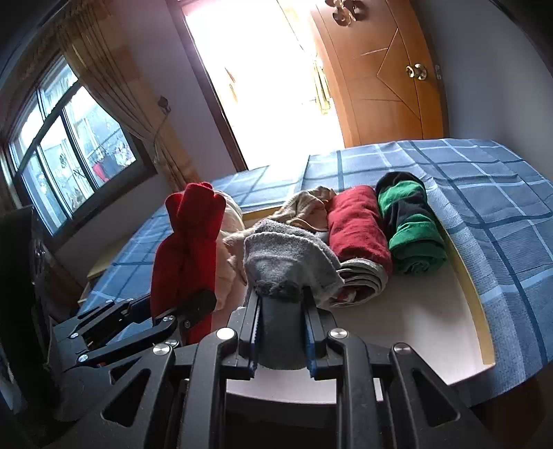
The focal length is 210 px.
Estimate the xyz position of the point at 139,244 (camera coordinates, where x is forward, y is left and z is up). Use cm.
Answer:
(49.1, 37.4, -1.9)

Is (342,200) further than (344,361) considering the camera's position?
Yes

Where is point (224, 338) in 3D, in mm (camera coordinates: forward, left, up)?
(73, 20, -39)

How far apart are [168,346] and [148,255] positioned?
0.43m

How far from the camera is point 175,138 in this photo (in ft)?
3.98

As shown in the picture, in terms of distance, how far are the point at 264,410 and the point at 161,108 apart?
1589mm

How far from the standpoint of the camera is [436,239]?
0.16m

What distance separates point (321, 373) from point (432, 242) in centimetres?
16.6

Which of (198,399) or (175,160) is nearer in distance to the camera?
(198,399)

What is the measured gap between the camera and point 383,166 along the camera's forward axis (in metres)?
0.39

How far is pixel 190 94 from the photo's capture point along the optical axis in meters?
1.09

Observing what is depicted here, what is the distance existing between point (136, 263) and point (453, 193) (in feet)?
2.13

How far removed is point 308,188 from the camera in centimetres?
40.8

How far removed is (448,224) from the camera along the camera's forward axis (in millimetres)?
212

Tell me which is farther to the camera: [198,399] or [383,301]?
[383,301]

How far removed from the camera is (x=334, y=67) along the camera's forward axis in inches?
38.80

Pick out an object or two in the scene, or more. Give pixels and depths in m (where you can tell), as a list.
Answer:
- dark red roll (355,228): 0.201 m
- shallow drawer (463,289)
- grey roll (287,263): 0.104 m
- green-and-black roll (411,228): 0.172 m

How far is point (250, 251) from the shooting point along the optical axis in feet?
0.37
